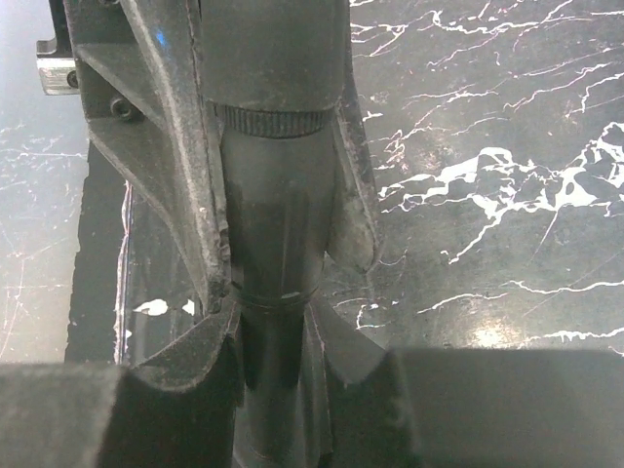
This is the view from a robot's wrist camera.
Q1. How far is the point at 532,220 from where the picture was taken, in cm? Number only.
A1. 28.0

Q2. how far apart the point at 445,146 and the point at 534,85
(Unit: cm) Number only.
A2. 7.7

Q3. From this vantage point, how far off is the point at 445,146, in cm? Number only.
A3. 31.6

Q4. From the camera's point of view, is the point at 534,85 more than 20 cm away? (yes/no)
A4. yes

